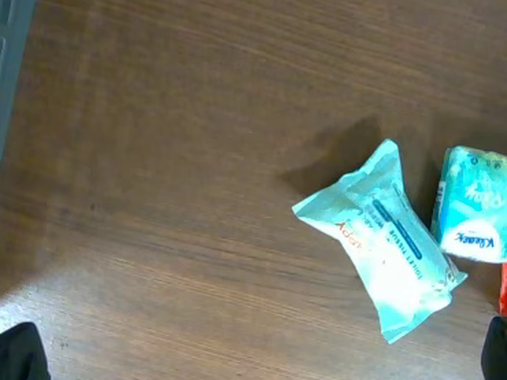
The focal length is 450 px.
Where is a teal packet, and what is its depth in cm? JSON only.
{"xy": [358, 211], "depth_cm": 30.2}
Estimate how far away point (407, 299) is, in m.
0.307
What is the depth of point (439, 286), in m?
0.303
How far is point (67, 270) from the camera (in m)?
0.356
